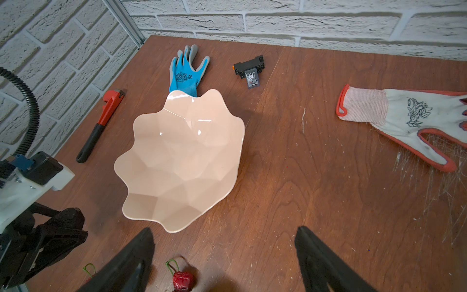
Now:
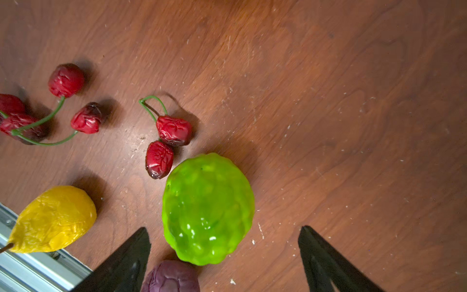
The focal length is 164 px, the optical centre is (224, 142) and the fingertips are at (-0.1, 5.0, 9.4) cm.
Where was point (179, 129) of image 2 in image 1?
[184, 280]
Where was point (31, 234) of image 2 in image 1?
out of view
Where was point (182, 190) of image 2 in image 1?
out of view
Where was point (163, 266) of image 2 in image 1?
out of view
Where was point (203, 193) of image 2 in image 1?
out of view
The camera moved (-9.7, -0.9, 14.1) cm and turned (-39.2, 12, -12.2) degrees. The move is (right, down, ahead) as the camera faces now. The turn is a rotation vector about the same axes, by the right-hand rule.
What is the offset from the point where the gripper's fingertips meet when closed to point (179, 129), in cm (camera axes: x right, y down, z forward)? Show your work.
Same point in image 1: (184, 280)
Lens distortion: small
With the camera's turn undone = (184, 280) rotated by (39.2, -12, 12.2) degrees = (145, 137)
Shift in x = 145 - 179 = -34 px
Pixels from centre = 145 - 224 = -79 px
Depth = (focal length * move right - pixels from centre * move ahead) / shift = (164 * (-9.7) - (-79) * 14.1) / (-34) = (-1590.8 - (-1113.9)) / (-34) = -476.9 / (-34) = 14.0 cm
Right of the camera = (x - centre x) * depth / focal length = (179 - 224) * 14.0 / 164 = -3.8 cm
Down from the camera = (y - centre y) * depth / focal length = (129 - 142) * 14.0 / 164 = -1.1 cm
Offset = (right, down, depth) - fingertips = (-3.8, -1.1, 14.0) - (-0.1, 5.0, 9.4) = (-3.7, -6.1, 4.6) cm
Would closing now pinch that exact spot? no
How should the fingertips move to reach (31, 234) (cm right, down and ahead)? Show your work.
Same point in image 1: out of view, so can't triangulate
Depth by eye ≈ 13.2 cm
Right of the camera ≈ -15.6 cm
Down from the camera ≈ 7.0 cm
Offset = (right, down, depth) - fingertips = (-15.6, 7.0, 13.2) - (-0.1, 5.0, 9.4) = (-15.5, 2.0, 3.8) cm
Would closing now pinch that exact spot? no
